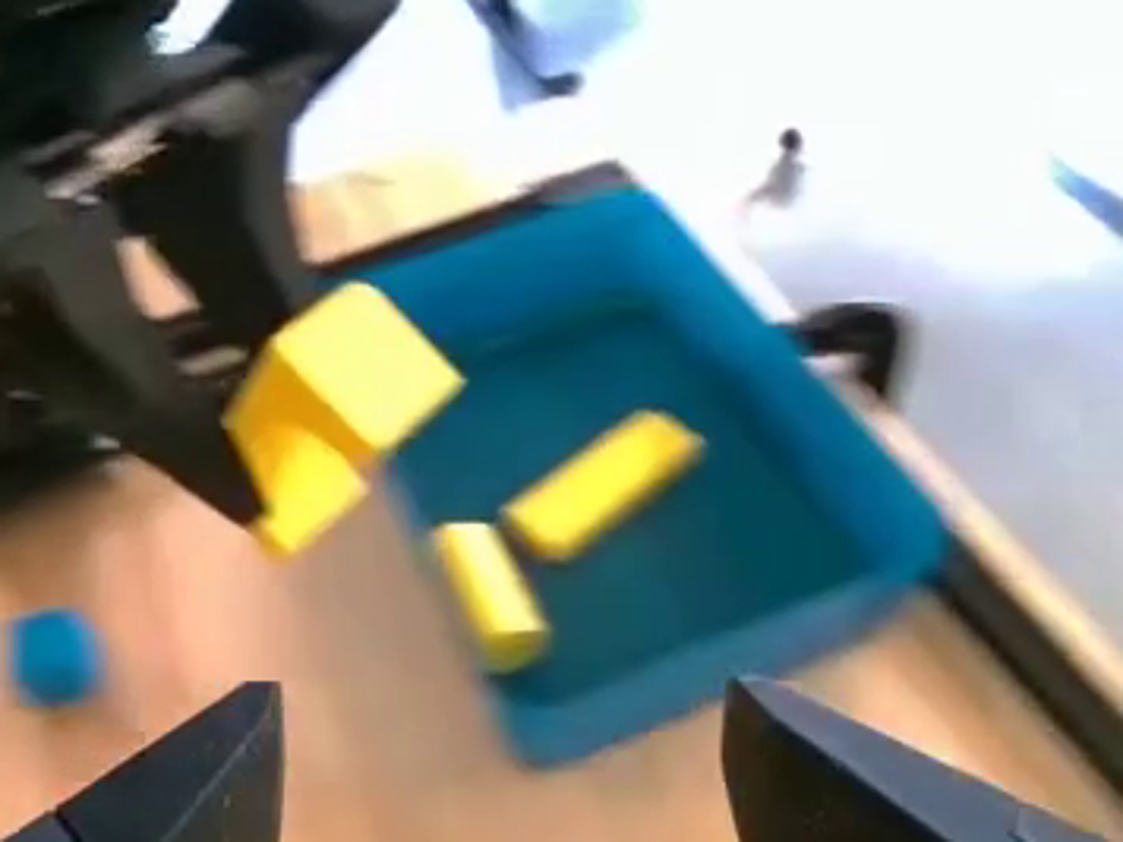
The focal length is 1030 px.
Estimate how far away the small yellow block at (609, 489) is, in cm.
48.8
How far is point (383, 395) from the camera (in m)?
0.21
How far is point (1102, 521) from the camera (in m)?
1.47
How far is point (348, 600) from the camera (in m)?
0.47
